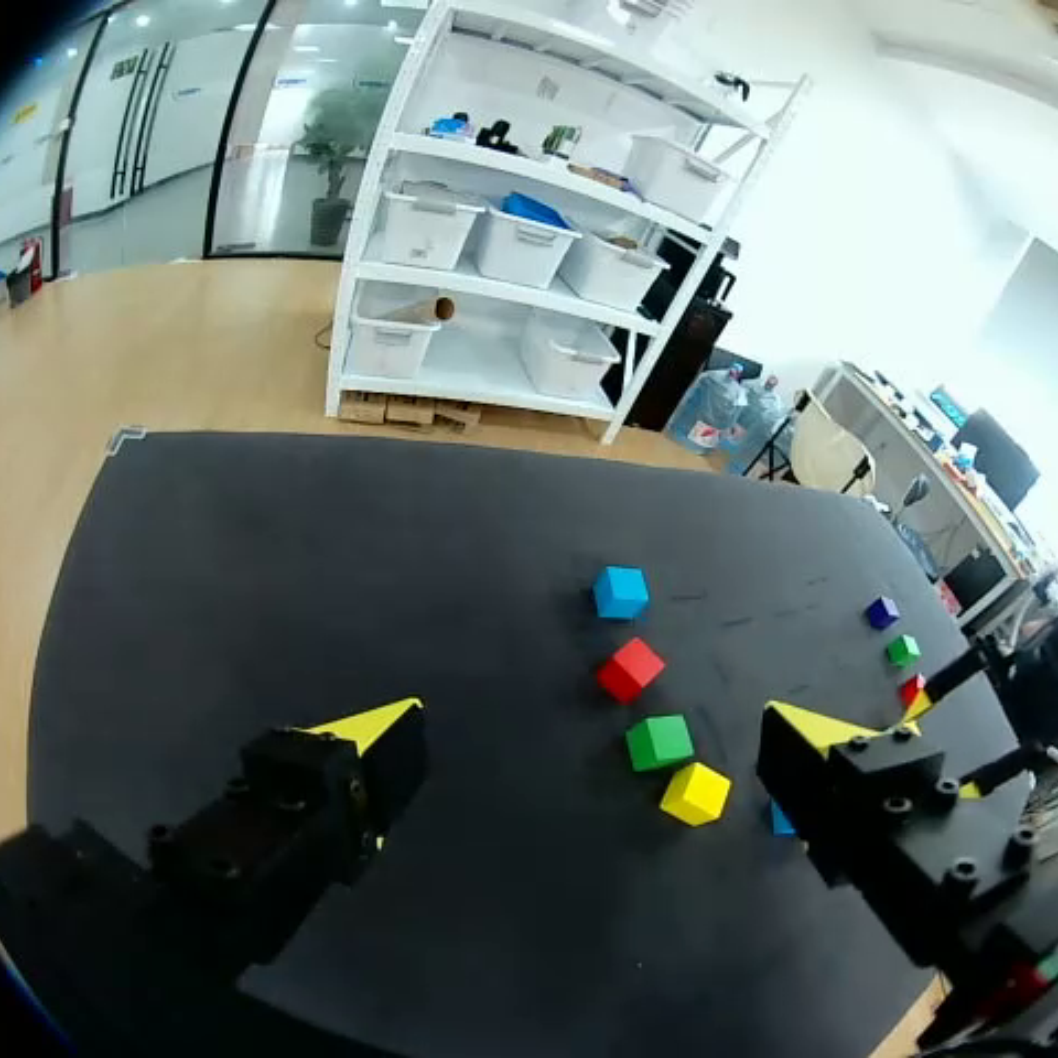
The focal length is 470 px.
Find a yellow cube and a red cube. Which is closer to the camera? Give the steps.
Yellow cube: at (695, 794), depth ≈ 25.3 cm
Red cube: at (631, 666), depth ≈ 30.3 cm
Depths: 25.3 < 30.3
Closer: yellow cube
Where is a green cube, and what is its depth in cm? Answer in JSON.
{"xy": [662, 743], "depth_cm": 27.1}
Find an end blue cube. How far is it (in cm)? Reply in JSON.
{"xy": [882, 611], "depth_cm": 51.3}
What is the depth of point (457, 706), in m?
0.266
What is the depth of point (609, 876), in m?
0.224
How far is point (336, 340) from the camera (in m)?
1.208
